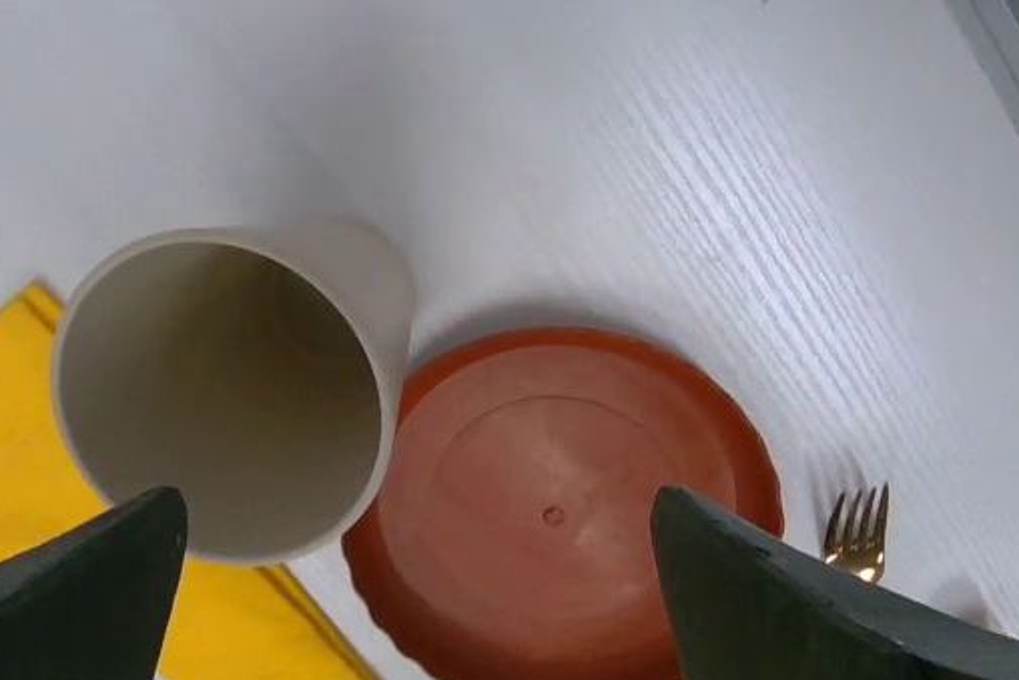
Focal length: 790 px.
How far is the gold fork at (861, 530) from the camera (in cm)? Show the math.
Actual size ≈ 2.4 cm
Edge pixels: (826, 528), (886, 533)
Size in pixels = √((886 - 826)² + (533 - 528)²) = 60 px
Depth = focal length · actual size / size in pixels = 790 · 2.4 / 60 = 31.6 cm
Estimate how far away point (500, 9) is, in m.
0.27
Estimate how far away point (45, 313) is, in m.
0.33
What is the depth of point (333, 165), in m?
0.29
